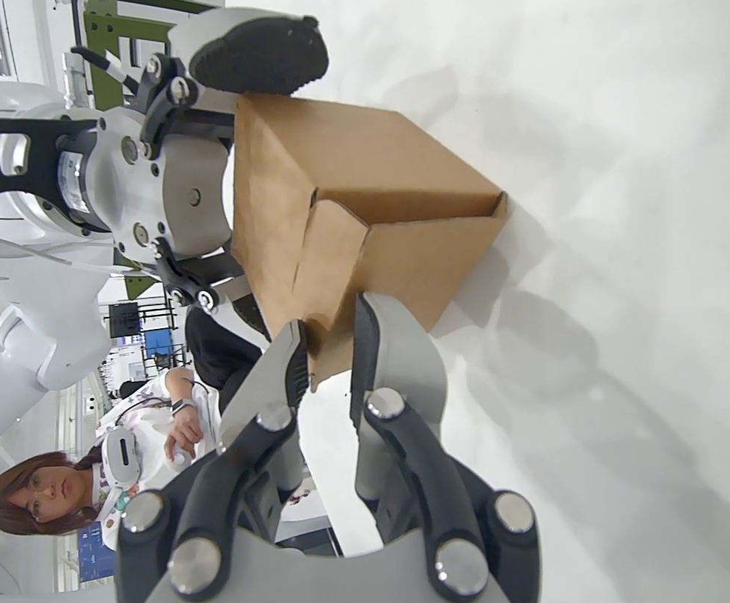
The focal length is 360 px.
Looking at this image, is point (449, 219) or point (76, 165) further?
point (76, 165)

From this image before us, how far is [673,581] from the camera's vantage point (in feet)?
0.342

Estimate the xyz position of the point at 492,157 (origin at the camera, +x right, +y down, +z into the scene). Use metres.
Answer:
(0.052, -0.059, 0.146)

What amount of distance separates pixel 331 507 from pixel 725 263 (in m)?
0.383

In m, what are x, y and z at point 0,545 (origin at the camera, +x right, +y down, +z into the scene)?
(-3.837, 2.561, 3.116)

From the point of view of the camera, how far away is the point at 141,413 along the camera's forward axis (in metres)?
0.911

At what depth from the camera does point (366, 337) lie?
0.104m

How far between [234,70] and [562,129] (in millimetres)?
115

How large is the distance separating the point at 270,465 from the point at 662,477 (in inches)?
4.80

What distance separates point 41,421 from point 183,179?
19.815 feet

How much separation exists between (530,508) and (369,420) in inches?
1.50

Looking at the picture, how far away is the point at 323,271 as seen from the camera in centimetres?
12.0

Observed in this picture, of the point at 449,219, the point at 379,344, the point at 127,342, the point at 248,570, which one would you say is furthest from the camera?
the point at 127,342

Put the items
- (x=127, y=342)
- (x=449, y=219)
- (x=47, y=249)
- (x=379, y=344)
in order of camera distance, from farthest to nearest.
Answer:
(x=127, y=342) > (x=47, y=249) > (x=449, y=219) > (x=379, y=344)

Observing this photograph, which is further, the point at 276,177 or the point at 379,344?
the point at 276,177

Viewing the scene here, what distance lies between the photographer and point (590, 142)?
0.115 meters

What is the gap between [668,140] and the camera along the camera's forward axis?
9.8 cm

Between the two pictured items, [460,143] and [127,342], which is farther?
[127,342]

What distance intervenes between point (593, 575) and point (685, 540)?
4.4cm

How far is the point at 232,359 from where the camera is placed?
68.7cm

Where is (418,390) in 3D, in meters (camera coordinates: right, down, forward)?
(0.014, 0.023, 0.093)

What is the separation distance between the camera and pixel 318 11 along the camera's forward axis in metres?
0.230

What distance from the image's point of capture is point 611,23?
0.104 meters
